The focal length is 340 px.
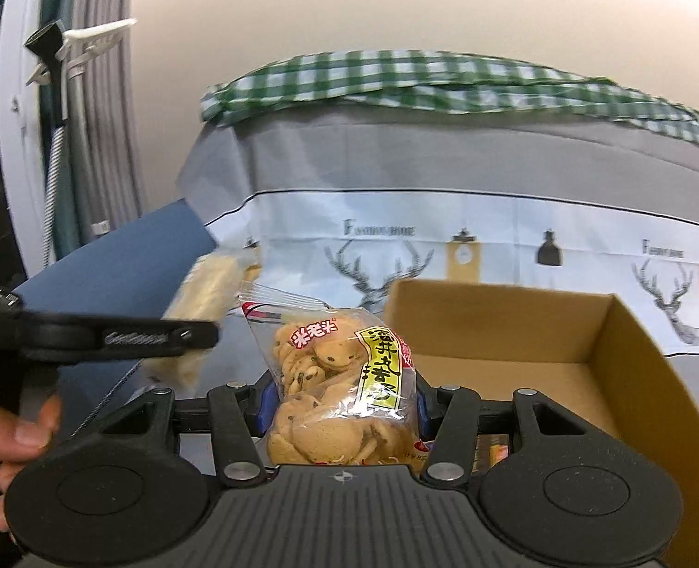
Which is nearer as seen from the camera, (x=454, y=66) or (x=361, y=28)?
(x=454, y=66)

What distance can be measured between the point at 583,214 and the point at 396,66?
0.45 m

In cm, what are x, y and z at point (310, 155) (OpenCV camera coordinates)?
(-7.3, -24.0, 61.3)

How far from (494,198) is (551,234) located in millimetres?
129

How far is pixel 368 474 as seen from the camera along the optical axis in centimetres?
5.6

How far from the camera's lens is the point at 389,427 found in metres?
0.10

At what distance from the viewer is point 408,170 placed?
59.4 cm

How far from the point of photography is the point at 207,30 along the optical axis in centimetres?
68.2

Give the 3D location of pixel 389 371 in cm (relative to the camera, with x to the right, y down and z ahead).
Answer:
(1.3, 2.9, 11.1)

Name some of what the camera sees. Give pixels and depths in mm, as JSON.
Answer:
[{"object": "yellow-green label", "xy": [381, 369], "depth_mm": 111}]

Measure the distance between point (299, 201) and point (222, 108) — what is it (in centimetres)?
24.3

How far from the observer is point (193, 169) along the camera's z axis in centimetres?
62.2

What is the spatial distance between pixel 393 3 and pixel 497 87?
0.33 m

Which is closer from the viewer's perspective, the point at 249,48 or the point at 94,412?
the point at 94,412

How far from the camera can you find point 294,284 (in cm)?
63.9

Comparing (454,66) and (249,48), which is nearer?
(454,66)

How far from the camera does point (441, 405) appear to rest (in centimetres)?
9.6

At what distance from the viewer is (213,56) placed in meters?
0.71
